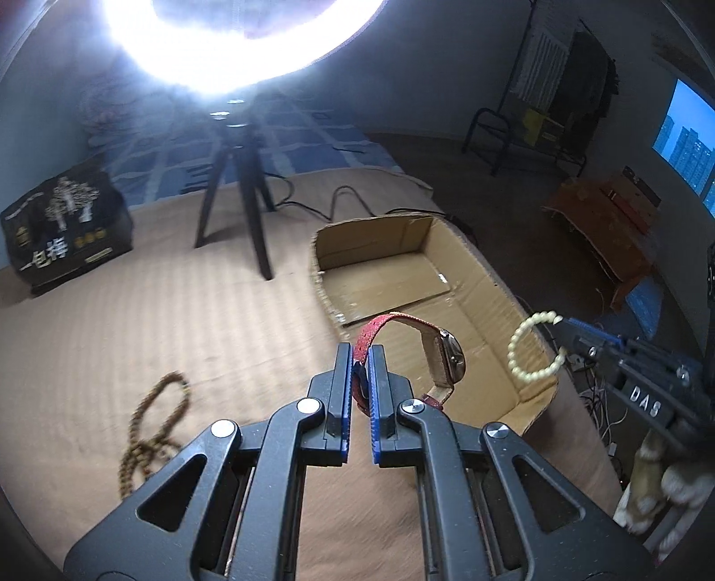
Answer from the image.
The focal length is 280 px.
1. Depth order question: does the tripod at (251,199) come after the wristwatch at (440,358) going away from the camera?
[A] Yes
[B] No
A
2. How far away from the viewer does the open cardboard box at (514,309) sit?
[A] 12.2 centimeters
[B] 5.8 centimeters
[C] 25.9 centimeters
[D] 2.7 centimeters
C
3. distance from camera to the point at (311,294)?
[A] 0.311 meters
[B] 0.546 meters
A
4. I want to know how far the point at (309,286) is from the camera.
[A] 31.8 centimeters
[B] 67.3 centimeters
A
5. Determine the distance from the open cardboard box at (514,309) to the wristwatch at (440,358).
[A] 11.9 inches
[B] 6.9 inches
B
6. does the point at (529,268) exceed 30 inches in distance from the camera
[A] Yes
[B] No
A
